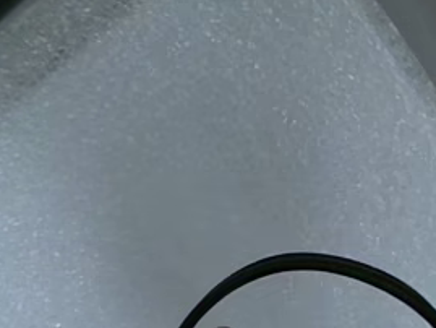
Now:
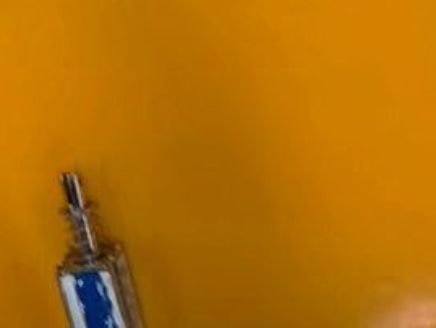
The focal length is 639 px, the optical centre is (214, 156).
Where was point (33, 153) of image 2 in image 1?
out of view
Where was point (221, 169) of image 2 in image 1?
out of view
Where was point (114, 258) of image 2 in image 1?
out of view
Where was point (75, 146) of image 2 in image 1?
out of view
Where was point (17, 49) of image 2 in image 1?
out of view
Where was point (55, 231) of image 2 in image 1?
out of view
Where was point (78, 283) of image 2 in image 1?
out of view
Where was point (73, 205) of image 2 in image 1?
out of view
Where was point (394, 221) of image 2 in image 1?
out of view
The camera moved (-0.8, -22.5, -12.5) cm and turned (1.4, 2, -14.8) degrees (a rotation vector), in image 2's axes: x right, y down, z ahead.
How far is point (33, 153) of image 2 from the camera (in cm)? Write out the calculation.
Same point in image 1: out of view, so can't triangulate
Estimated depth: about 16.2 cm
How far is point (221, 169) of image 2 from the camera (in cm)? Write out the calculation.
Same point in image 1: out of view, so can't triangulate
Estimated depth: about 16.4 cm
